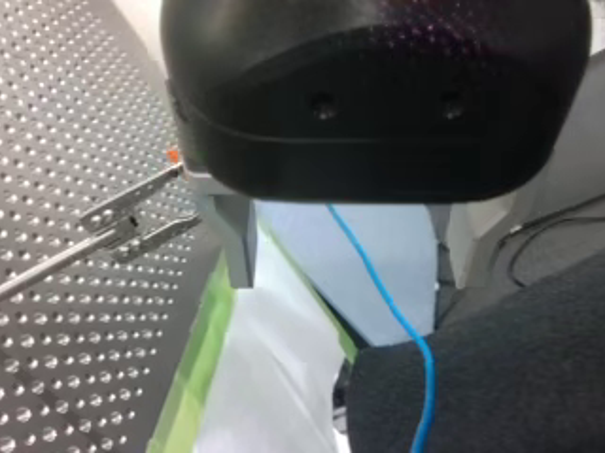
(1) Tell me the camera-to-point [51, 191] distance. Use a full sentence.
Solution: The estimated depth of point [51, 191] from the camera is 42.8 centimeters.
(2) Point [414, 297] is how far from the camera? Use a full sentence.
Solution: In camera coordinates, point [414, 297] has a depth of 110.1 centimeters.
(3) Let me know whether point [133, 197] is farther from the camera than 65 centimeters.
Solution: no
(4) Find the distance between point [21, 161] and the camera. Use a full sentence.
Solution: The camera is separated from point [21, 161] by 40.9 centimeters.
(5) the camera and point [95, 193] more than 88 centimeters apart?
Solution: no
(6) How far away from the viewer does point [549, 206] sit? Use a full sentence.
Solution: Relative to the camera, point [549, 206] sits at a depth of 119.9 centimeters.
